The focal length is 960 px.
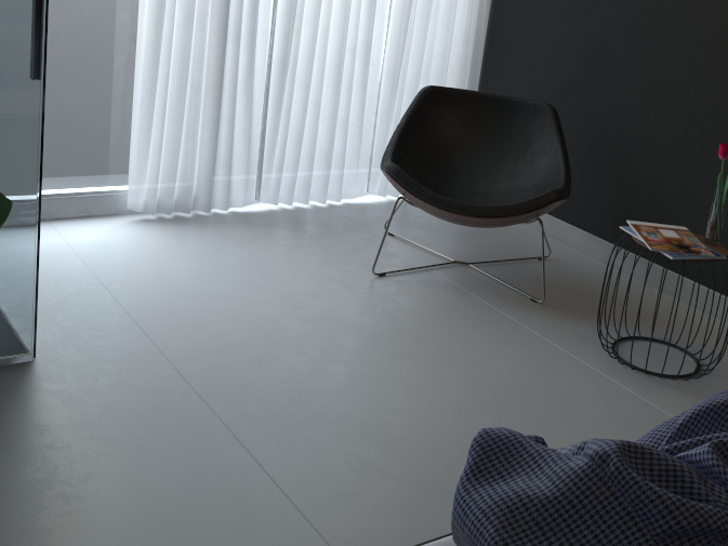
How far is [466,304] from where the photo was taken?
3.67 metres

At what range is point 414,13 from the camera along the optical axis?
14.8 ft

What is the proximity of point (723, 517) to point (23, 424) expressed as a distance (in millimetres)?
1831

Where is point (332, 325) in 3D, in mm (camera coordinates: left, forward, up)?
(107, 3352, -180)

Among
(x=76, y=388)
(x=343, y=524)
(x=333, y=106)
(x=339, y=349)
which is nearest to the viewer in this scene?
(x=343, y=524)

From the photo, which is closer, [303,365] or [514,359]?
[303,365]

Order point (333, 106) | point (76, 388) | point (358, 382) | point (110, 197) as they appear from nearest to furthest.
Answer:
point (76, 388) < point (358, 382) < point (110, 197) < point (333, 106)

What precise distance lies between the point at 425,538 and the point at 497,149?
2.22 meters

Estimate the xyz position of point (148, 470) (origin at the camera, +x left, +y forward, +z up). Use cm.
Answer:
(53, 244, -48)

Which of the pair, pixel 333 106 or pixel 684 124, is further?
pixel 333 106

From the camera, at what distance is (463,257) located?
4.16 meters

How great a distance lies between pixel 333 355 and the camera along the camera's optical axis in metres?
3.15

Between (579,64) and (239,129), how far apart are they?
1580 mm

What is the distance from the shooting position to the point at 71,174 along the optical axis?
4048 millimetres

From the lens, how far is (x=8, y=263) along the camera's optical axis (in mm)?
2745

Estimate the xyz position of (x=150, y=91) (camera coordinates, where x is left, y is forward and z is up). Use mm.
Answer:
(883, 3938, 752)

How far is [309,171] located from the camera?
4.51 m

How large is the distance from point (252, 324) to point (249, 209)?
1.26 m

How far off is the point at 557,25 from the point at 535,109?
0.55 metres

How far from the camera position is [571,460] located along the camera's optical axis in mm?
1487

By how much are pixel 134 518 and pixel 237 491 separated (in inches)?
10.0

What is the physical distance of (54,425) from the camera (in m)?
2.59

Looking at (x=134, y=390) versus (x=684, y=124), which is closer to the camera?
(x=134, y=390)
